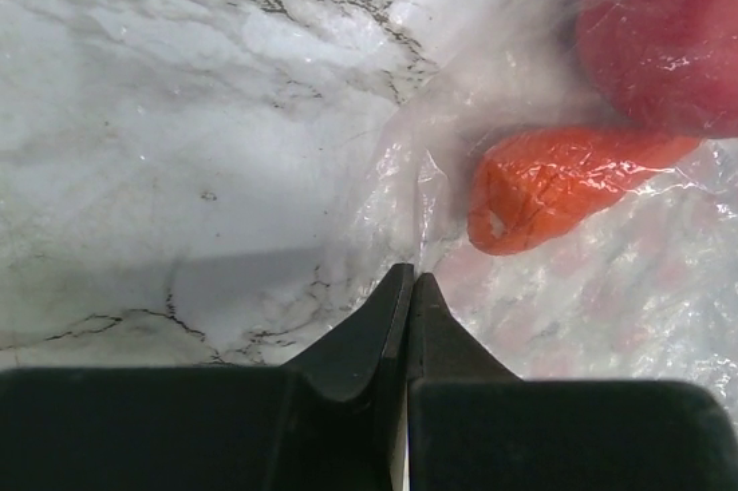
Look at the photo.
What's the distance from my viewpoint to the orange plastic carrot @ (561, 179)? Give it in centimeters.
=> That's 16.0 cm.
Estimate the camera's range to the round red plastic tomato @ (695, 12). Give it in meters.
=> 0.154 m or so.
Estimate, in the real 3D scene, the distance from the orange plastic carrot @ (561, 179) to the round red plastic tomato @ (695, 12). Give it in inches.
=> Roughly 2.5 in in a straight line.
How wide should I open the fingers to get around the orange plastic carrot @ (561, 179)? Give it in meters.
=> Approximately 0.030 m.
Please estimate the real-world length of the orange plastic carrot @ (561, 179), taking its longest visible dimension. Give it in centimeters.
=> Maybe 6.7 cm.
